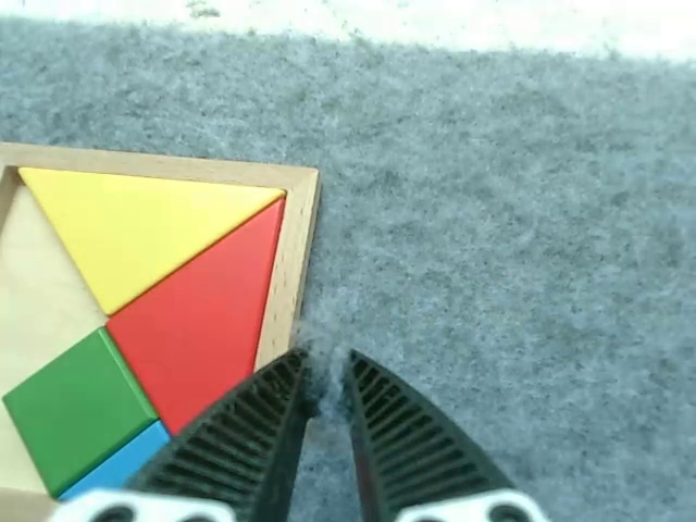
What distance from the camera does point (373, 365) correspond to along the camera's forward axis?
119 millimetres

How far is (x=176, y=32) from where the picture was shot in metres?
0.20

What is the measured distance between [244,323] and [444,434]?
0.257ft

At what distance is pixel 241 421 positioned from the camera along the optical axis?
98 mm

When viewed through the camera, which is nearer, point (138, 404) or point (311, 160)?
point (138, 404)

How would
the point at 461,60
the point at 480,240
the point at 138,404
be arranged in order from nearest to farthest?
the point at 138,404 → the point at 480,240 → the point at 461,60

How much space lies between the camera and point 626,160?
6.87 inches

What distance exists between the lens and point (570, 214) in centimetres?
16.8

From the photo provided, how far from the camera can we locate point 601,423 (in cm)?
14.6

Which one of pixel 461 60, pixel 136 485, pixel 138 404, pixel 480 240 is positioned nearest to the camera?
pixel 136 485

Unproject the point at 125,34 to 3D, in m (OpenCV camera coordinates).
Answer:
(-0.097, -0.094, 0.203)

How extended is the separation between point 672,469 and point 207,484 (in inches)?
5.18

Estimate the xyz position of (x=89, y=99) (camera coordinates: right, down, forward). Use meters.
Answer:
(-0.106, -0.063, 0.193)

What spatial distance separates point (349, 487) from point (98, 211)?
0.395 ft

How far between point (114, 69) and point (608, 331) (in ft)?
0.68

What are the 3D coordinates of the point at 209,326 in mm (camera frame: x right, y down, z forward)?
(-47, 20, 151)

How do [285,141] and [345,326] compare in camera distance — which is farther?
[285,141]

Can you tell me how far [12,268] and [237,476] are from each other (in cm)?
13.4

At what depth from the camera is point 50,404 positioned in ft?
0.48

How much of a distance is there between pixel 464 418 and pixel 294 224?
3.19 inches

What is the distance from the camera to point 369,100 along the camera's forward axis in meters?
0.19

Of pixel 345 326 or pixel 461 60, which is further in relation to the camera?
pixel 461 60

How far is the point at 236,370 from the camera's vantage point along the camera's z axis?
0.15 meters
